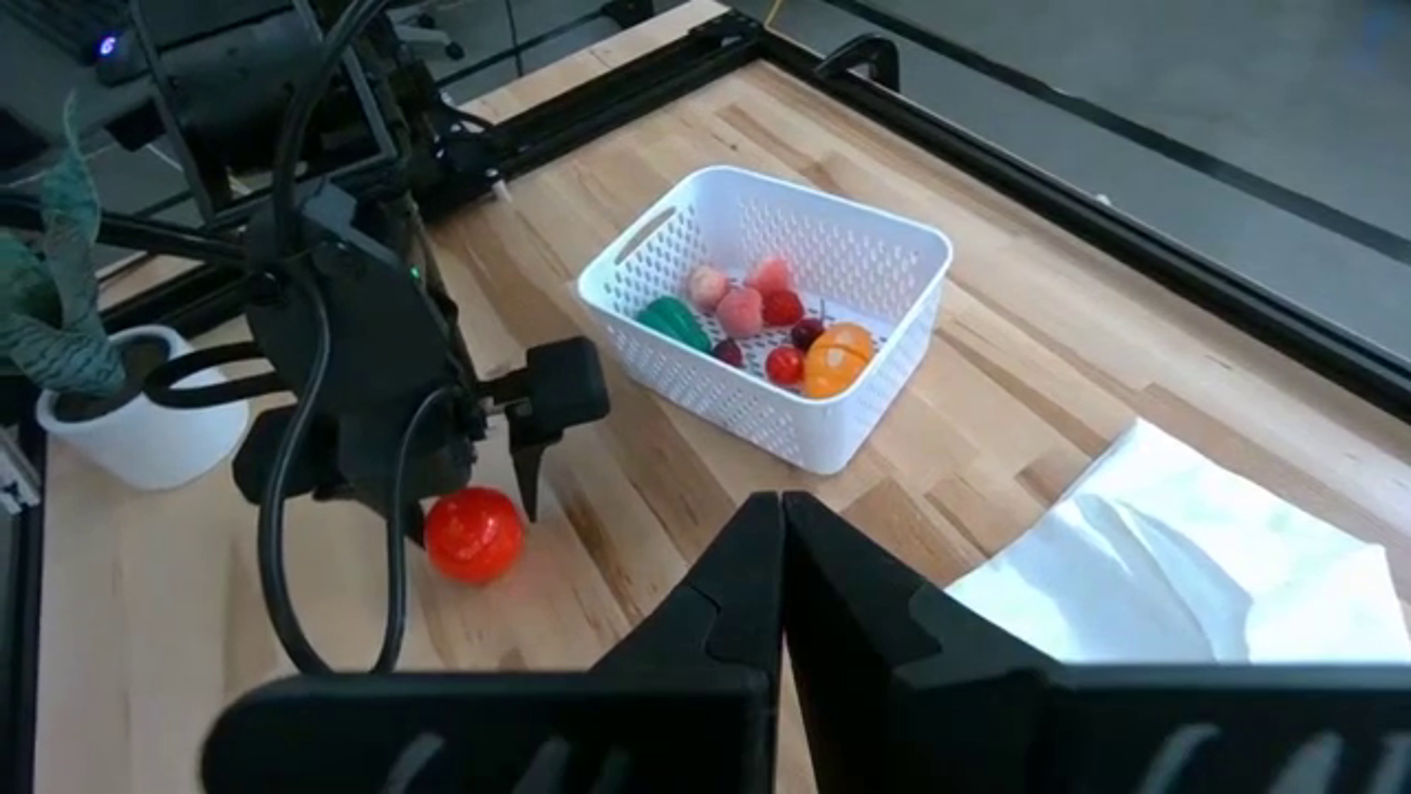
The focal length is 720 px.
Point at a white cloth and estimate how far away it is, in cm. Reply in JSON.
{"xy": [1173, 570], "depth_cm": 32.6}
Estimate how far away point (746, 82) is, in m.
0.733
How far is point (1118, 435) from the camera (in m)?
0.414
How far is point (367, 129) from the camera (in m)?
0.274
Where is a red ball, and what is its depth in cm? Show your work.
Location: (472, 519)
Edge pixels: (426, 535), (521, 535)
Size in pixels = 521 - 426 = 95 px
Physical size: about 5.1 cm
Distance = focal length * physical size / size in pixels = 720 * 5.1 / 95 = 38.7 cm
